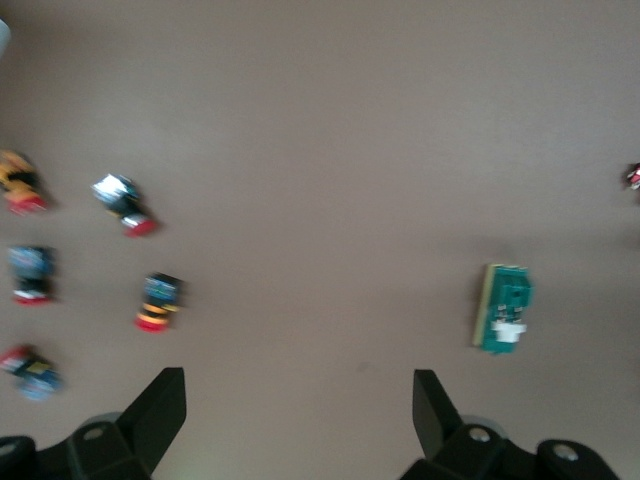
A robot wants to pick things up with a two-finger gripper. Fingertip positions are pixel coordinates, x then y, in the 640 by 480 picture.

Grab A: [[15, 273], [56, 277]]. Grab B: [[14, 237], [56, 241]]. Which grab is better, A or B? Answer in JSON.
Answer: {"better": "A", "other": "slips"}

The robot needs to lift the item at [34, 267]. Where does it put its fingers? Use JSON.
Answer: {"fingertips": [[29, 241], [42, 305]]}

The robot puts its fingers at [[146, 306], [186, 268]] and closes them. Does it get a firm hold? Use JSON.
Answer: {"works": false, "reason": "finger_hits_object"}

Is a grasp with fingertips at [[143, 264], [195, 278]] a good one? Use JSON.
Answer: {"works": false, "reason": "slips"}

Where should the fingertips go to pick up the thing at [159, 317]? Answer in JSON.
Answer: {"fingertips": [[139, 288], [189, 302]]}

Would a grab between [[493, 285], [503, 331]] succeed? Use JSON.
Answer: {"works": false, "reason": "too_narrow"}

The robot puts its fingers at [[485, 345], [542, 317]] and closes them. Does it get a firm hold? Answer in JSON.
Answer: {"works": false, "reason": "finger_hits_object"}

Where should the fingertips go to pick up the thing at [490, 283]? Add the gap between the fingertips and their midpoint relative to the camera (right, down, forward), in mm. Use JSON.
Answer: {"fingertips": [[474, 291], [527, 320]], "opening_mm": 89, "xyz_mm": [248, 86, 538]}

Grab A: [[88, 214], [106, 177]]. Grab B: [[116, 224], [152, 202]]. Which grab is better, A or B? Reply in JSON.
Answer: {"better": "B", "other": "slips"}

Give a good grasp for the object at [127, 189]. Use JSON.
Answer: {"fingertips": [[104, 220], [154, 193]]}

